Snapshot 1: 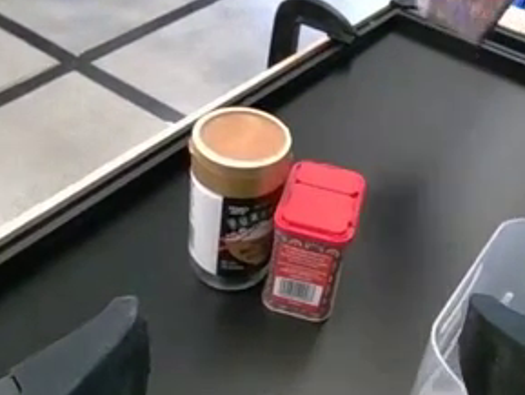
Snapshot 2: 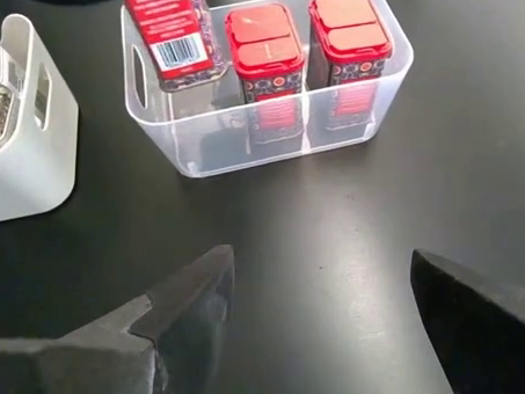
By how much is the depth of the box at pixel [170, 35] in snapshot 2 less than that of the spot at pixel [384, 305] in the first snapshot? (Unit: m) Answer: 0.205 meters.
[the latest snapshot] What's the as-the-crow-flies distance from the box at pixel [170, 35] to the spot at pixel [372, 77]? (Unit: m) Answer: 0.137 meters.
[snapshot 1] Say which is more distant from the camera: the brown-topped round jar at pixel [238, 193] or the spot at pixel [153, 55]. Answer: The spot at pixel [153, 55].
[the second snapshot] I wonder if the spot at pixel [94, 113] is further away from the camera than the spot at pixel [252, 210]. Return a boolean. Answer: True
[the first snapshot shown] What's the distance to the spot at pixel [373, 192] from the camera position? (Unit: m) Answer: 0.547 meters.
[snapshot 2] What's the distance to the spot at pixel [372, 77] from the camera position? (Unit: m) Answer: 0.262 meters.
